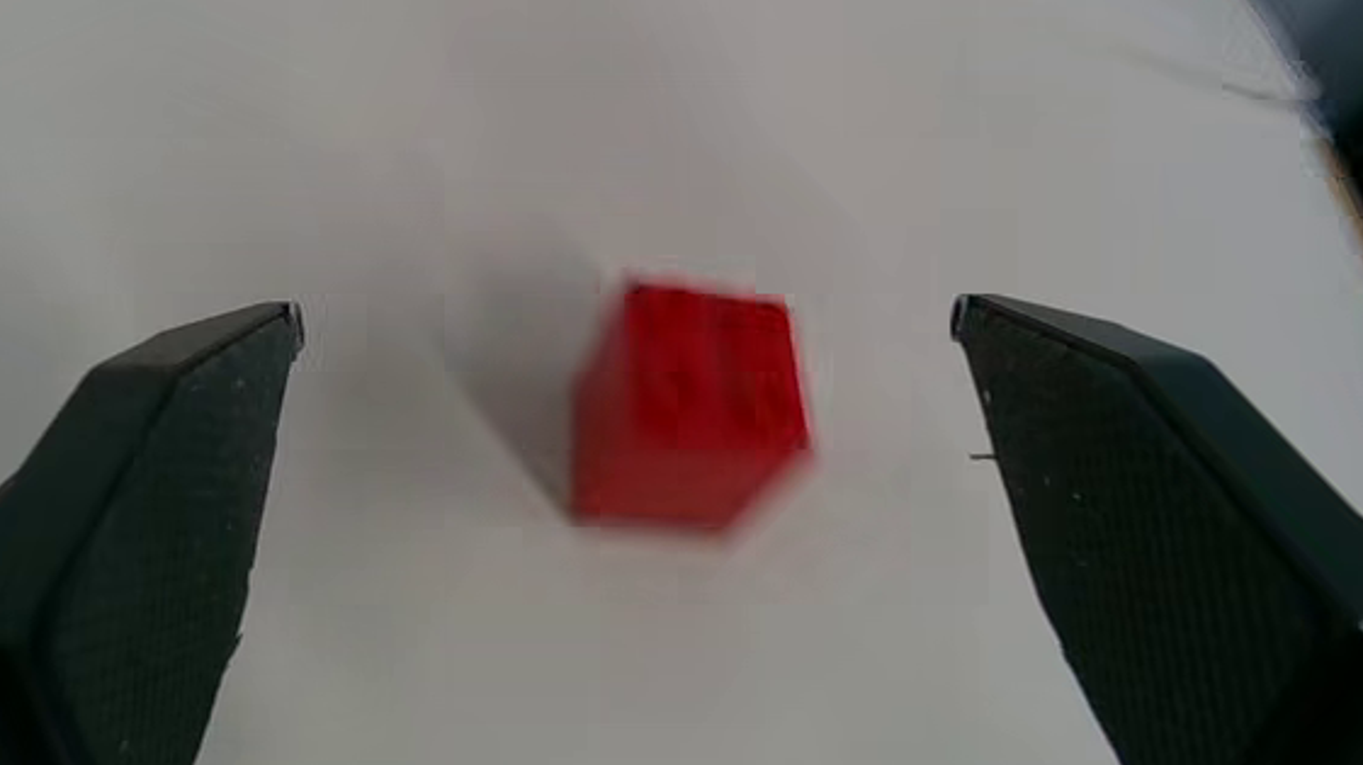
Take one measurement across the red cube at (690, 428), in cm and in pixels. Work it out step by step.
Physical size ≈ 4.4 cm
Edge pixels: (681, 530), (703, 291)
Size in pixels = √((703 − 681)² + (530 − 291)²) = 240 px
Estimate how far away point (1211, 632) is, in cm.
6.4
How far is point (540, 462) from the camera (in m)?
0.18
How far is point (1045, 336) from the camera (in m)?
0.09
